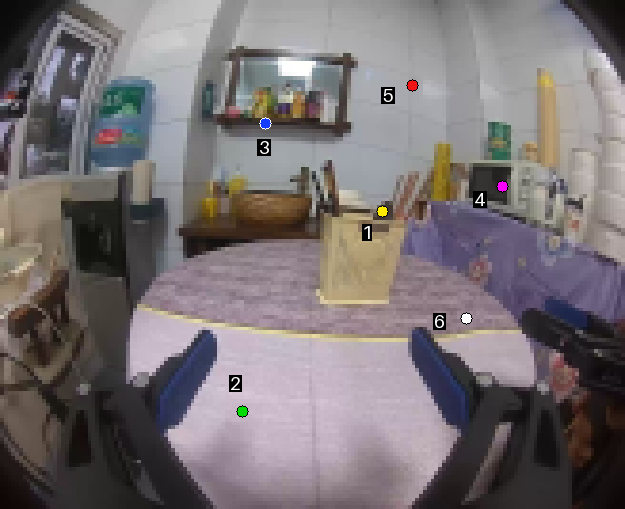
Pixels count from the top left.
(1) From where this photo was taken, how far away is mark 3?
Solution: 116.2 centimeters
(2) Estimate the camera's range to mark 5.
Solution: 116.9 centimeters
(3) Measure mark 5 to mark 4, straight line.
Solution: 93.2 centimeters
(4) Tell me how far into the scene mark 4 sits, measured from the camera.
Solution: 78.5 centimeters
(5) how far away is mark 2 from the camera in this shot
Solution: 19.0 centimeters
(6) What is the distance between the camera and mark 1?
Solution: 42.2 centimeters
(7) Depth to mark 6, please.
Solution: 38.3 centimeters
